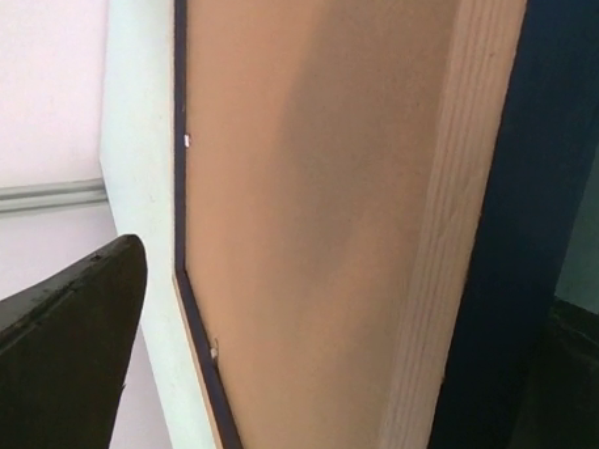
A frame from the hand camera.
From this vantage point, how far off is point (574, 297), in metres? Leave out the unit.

0.150

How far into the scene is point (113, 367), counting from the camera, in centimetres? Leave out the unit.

12.9

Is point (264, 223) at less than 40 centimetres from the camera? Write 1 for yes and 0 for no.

1

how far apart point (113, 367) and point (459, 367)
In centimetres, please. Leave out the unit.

7.8

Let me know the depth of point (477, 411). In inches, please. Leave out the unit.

3.8

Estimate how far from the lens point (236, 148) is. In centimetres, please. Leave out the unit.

28.8

